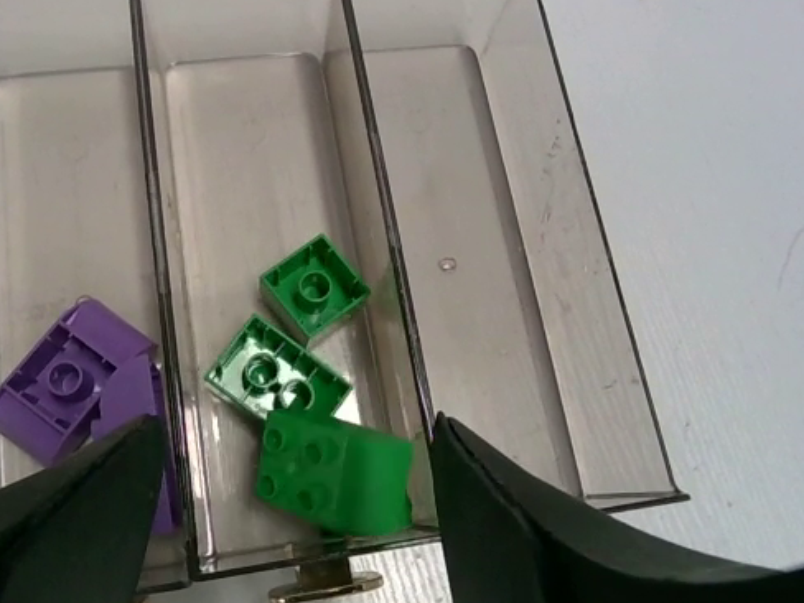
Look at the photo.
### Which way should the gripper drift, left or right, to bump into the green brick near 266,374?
Left

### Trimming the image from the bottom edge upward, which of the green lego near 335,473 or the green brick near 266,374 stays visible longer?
The green brick

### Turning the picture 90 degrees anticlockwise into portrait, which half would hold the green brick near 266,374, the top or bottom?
Bottom

